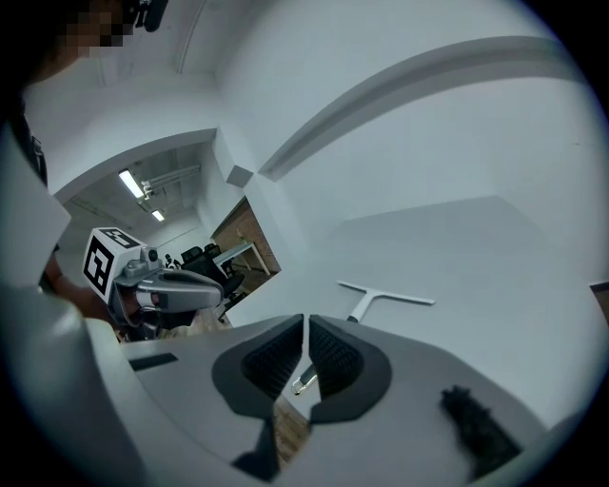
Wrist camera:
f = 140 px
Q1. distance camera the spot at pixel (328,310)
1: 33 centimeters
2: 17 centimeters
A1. 1

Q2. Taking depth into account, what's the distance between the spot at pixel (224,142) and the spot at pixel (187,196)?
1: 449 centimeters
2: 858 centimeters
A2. 1

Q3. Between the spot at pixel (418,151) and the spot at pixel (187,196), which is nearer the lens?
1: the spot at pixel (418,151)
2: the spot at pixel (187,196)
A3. 1

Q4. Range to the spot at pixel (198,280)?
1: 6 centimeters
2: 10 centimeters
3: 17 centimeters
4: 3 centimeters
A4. 3

